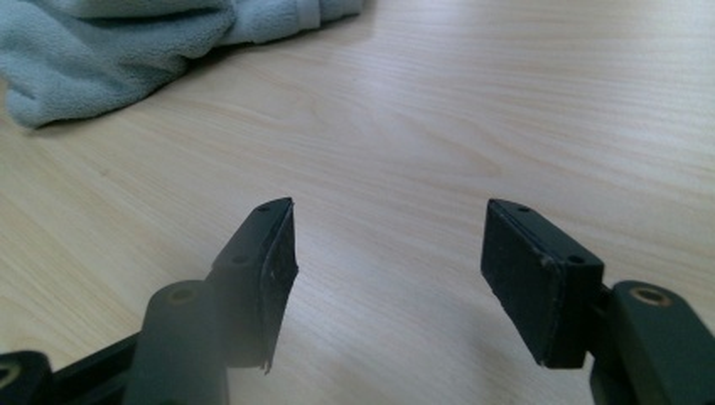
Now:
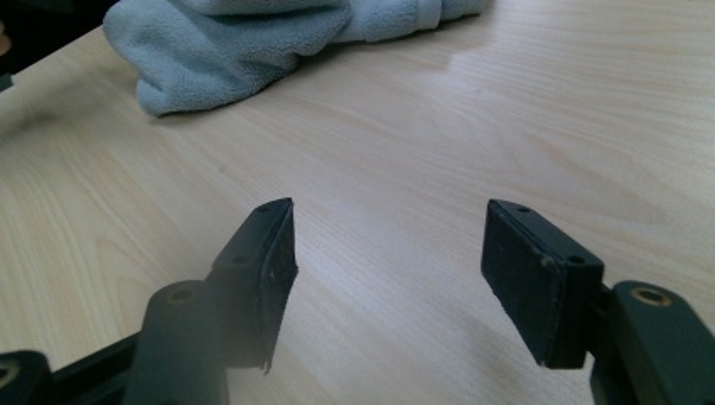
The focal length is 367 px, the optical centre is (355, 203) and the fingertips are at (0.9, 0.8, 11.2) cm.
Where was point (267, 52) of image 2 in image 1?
[148, 54]
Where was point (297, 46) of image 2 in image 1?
[181, 48]
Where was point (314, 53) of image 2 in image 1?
[201, 55]
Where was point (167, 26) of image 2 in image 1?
[36, 31]
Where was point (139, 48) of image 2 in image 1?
[4, 55]
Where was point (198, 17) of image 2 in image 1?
[70, 21]
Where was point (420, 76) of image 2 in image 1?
[304, 71]
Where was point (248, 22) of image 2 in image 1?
[126, 26]
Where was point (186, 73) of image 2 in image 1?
[62, 79]
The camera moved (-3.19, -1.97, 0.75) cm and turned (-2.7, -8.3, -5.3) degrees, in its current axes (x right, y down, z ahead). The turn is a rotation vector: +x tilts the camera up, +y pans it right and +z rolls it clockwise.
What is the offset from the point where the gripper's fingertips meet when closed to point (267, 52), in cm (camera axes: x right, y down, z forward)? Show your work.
In image 1: (148, 54)
Lens distortion: small
Without the rotation = (148, 54) rotated by (2.7, 8.3, 5.3) degrees = (224, 28)
Shift in x = 224 - 267 = -43 px
Pixels from centre = 224 - 355 = -131 px
Depth = (focal length * move right - pixels from centre * move ahead) / shift = (367 * (-3.19) - (-131) * 0.75) / (-43) = (-1170.73 - (-98.25)) / (-43) = -1072.48 / (-43) = 24.9 cm
Right of the camera = (x - centre x) * depth / focal length = (267 - 355) * 24.9 / 367 = -6.0 cm
Down from the camera = (y - centre y) * depth / focal length = (52 - 203) * 24.9 / 367 = -10.2 cm
Offset = (right, down, depth) - fingertips = (-6.0, -10.2, 24.9) - (0.9, 0.8, 11.2) = (-6.9, -11.0, 13.7) cm
Is that point where the fingertips would close? no
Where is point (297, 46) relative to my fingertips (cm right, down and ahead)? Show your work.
In image 1: (181, 48)
Lens distortion: small
Without the rotation = (181, 48) rotated by (2.7, 8.3, 5.3) degrees = (254, 23)
Shift in x = 254 - 297 = -43 px
Pixels from centre = 254 - 355 = -101 px
Depth = (focal length * move right - pixels from centre * move ahead) / shift = (367 * (-3.19) - (-101) * 0.75) / (-43) = (-1170.73 - (-75.75)) / (-43) = -1094.98 / (-43) = 25.5 cm
Right of the camera = (x - centre x) * depth / focal length = (297 - 355) * 25.5 / 367 = -4.0 cm
Down from the camera = (y - centre y) * depth / focal length = (46 - 203) * 25.5 / 367 = -10.9 cm
Offset = (right, down, depth) - fingertips = (-4.0, -10.9, 25.5) - (0.9, 0.8, 11.2) = (-4.9, -11.7, 14.3) cm
Is that point where the fingertips would close? no
